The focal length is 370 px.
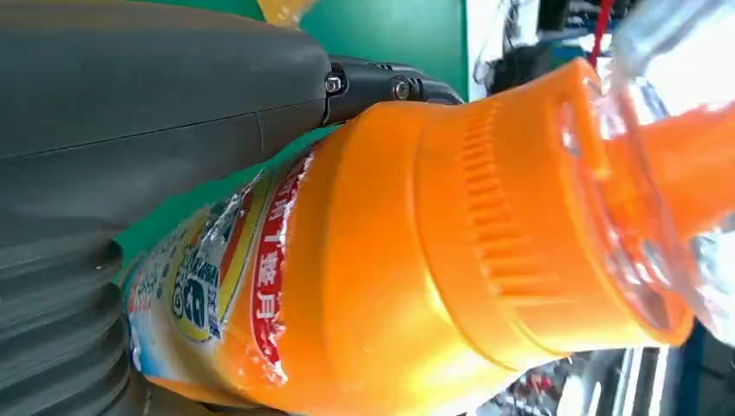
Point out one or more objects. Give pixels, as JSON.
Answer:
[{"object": "orange bottle", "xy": [415, 287]}]

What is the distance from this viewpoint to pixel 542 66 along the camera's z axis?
3.072ft
